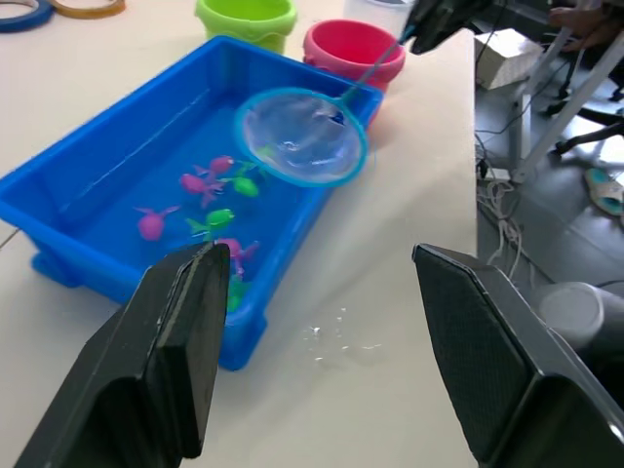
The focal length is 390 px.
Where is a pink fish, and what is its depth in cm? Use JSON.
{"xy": [150, 224], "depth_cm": 30.5}
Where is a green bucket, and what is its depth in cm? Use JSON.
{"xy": [263, 23], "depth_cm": 41.1}
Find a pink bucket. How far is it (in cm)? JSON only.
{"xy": [349, 38], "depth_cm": 45.9}
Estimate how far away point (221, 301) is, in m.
0.086
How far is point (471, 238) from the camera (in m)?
0.395
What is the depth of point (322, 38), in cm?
43.7
